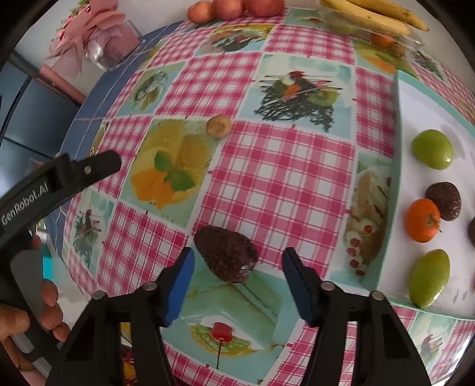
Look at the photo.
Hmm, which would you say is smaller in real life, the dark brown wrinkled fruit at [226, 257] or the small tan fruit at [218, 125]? small tan fruit
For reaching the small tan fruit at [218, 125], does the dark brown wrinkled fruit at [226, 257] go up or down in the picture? up
